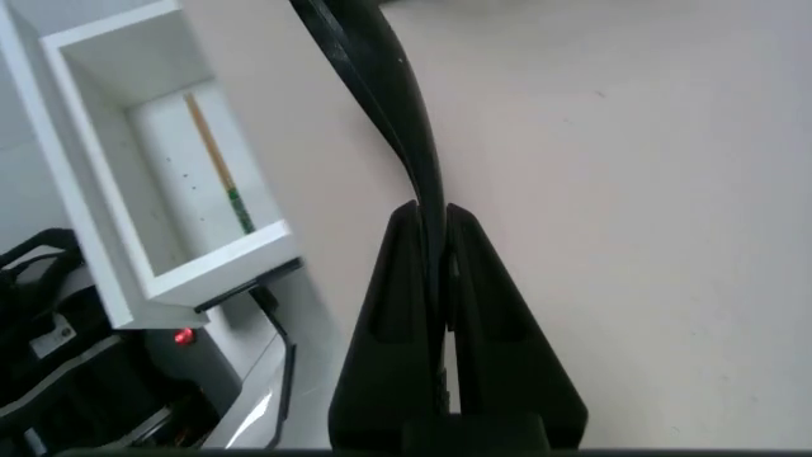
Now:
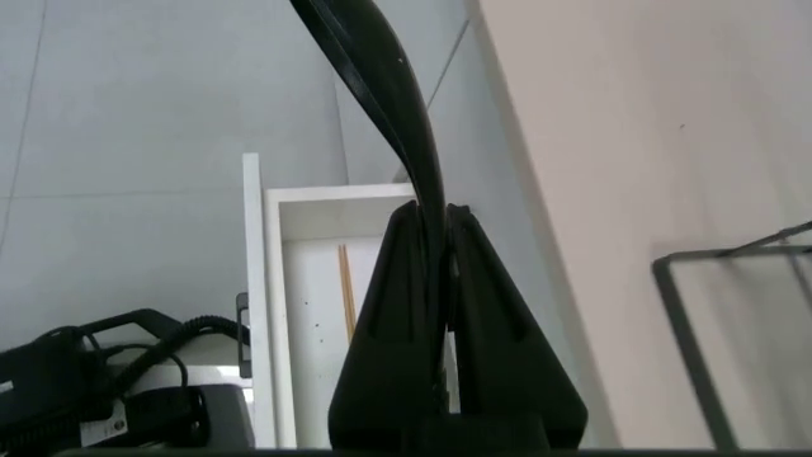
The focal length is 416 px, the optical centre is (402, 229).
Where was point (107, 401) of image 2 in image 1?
[38, 315]
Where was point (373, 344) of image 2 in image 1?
on the gripper
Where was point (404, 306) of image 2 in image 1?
on the gripper
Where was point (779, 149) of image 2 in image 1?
out of view
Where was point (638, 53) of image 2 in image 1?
out of view
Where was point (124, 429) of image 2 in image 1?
[73, 334]
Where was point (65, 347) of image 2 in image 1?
out of view
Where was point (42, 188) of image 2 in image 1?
out of view
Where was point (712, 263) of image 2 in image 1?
out of view
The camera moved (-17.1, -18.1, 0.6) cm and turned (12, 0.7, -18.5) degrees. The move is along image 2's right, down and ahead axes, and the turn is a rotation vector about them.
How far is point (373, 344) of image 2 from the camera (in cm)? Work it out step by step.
Same point in image 1: it moves with the camera, so can't triangulate
Depth ≈ 7.8 cm
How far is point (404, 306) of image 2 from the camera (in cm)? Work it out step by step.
Same point in image 1: it moves with the camera, so can't triangulate
Depth ≈ 8.8 cm
